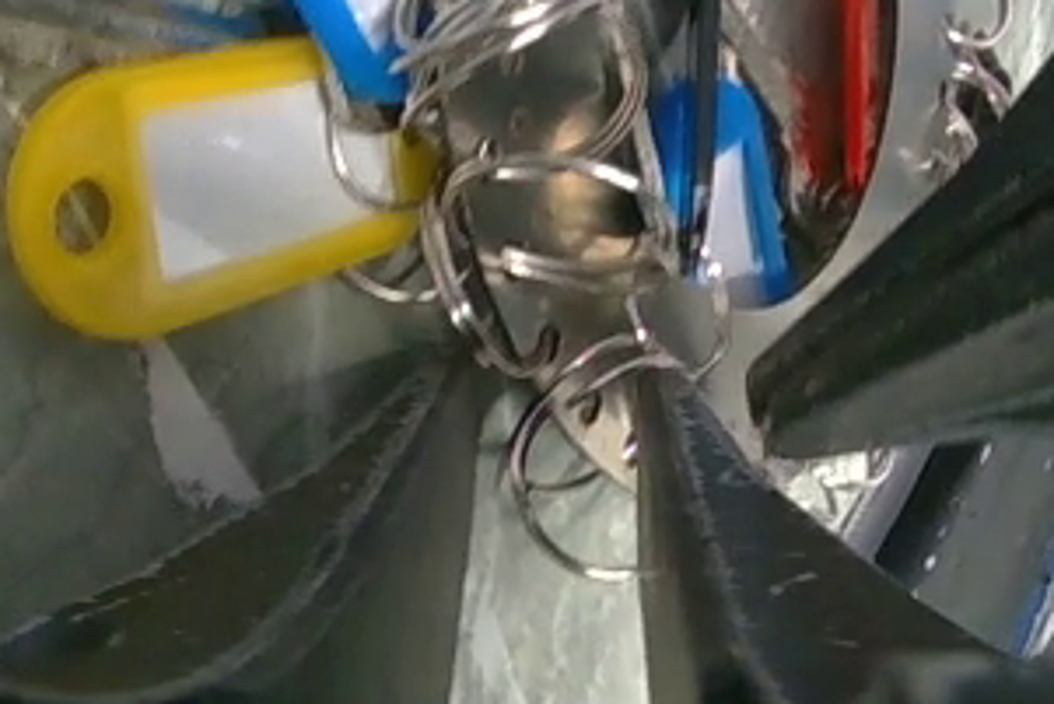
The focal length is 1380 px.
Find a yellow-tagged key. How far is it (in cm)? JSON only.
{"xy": [176, 194], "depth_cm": 11.5}
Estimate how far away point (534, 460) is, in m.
0.169
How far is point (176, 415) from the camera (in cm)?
12.4
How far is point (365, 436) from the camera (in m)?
0.118
